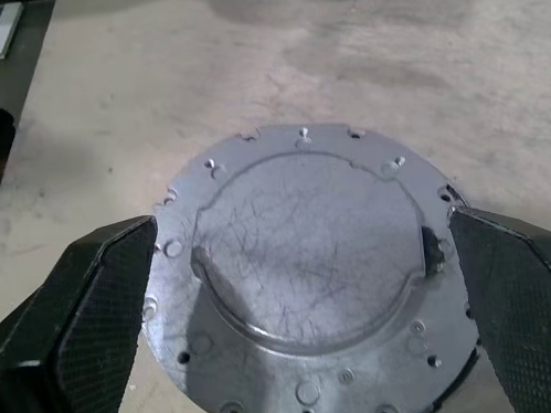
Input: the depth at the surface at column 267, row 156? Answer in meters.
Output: 0.117 m.
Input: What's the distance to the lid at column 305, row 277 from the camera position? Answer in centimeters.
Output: 10.2 cm.
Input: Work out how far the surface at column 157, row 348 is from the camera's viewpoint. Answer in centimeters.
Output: 9.8 cm.
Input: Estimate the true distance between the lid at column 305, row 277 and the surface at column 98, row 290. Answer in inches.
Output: 1.9 in.
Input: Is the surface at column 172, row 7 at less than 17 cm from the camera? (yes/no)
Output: No.
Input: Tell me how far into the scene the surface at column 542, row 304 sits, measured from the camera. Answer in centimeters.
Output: 6.9 cm.
